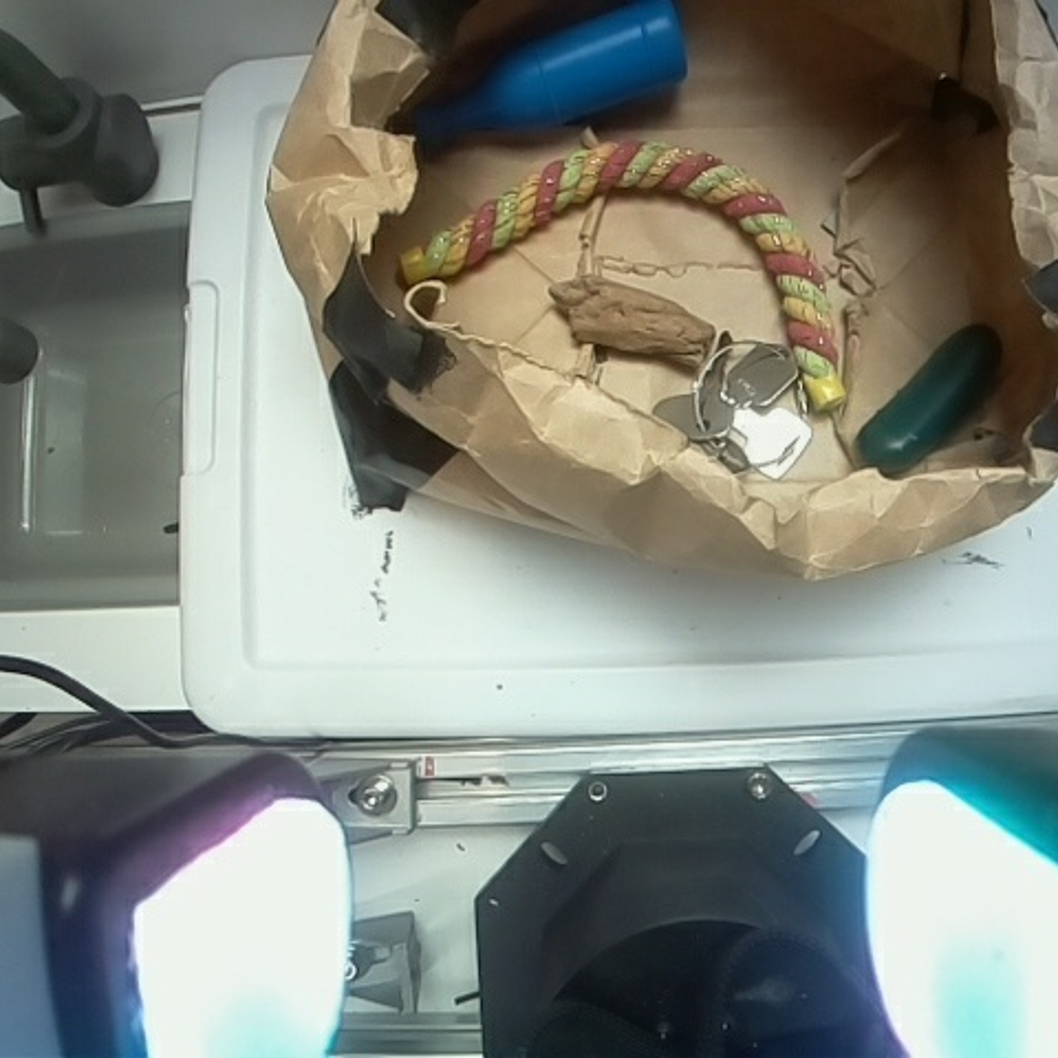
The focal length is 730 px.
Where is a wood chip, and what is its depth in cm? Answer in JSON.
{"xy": [633, 320], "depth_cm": 28.3}
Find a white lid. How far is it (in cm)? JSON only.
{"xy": [686, 631], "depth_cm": 28.9}
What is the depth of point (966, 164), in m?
0.273
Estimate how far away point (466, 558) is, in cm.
29.4
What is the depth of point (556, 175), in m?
0.285
